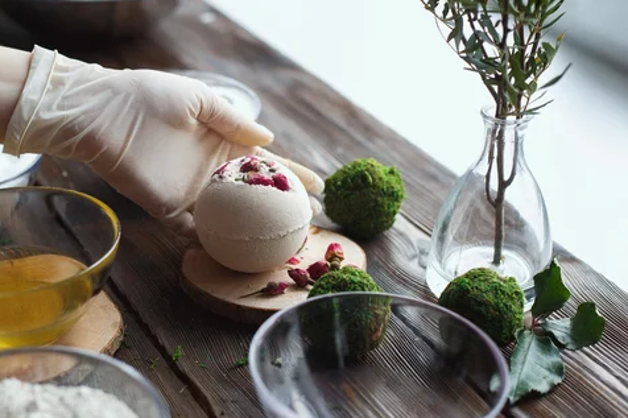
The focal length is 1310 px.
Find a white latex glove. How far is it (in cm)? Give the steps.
Position in the image: (136, 132)
Endpoints: (20, 98), (321, 182)
Span in pixels = √((321 - 20)² + (182 - 98)²) = 313 px
Real span ≈ 20.1 cm
Distance = focal length × real span / span in pixels = 1310 × 20.1 / 313 = 84.1 cm
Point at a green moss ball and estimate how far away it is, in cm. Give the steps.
Position in the image: (345, 317)
Endpoints: (326, 360), (364, 272)
Span in pixels = √((364 - 326)² + (360 - 272)²) = 96 px
Real span ≈ 5.2 cm
Distance = focal length × real span / span in pixels = 1310 × 5.2 / 96 = 71.0 cm
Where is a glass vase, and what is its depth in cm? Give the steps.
Position in the image: (492, 215)
Endpoints: (439, 294), (513, 118)
Span in pixels = √((513 - 439)² + (294 - 118)²) = 191 px
Real span ≈ 11.2 cm
Distance = focal length × real span / span in pixels = 1310 × 11.2 / 191 = 76.8 cm
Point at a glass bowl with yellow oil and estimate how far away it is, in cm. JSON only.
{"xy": [11, 261], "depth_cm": 78.6}
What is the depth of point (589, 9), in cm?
114.3
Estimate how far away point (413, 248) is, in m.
0.840
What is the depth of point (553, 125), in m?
1.073
